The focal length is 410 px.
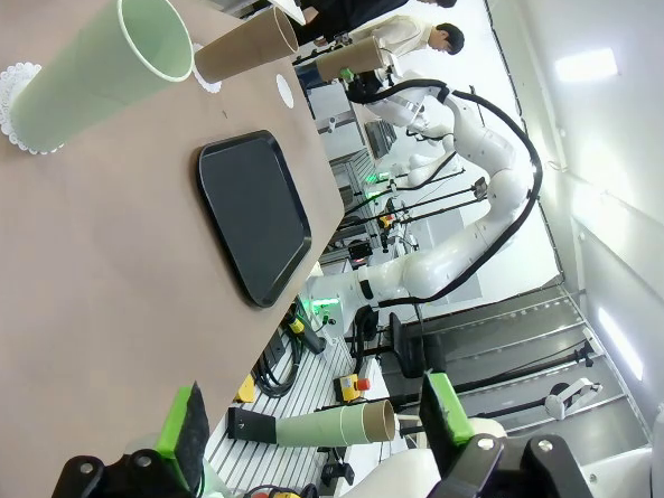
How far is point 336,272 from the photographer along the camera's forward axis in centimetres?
232.8

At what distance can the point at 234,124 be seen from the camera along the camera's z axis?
0.688m

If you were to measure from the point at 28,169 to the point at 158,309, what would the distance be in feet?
0.652

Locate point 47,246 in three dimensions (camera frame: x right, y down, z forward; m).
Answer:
(-0.240, -0.002, 0.285)

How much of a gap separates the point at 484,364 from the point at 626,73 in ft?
8.901

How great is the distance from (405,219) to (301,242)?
1.749 meters

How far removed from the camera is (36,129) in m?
0.263

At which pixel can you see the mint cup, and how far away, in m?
(100, 69), 0.227 m

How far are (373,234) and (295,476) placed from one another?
1746 mm

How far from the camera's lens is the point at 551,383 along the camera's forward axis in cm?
294.4

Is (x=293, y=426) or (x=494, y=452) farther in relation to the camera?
(x=293, y=426)

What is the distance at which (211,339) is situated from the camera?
47.8 centimetres

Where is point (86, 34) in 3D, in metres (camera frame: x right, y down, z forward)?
(-0.167, -0.148, 0.216)

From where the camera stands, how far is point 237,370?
512 millimetres

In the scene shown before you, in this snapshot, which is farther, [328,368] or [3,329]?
[328,368]

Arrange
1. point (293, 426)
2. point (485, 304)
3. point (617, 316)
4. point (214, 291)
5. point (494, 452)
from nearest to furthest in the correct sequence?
point (494, 452) < point (214, 291) < point (293, 426) < point (617, 316) < point (485, 304)

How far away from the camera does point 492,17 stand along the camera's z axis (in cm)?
302.0

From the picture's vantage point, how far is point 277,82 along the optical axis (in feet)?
3.187
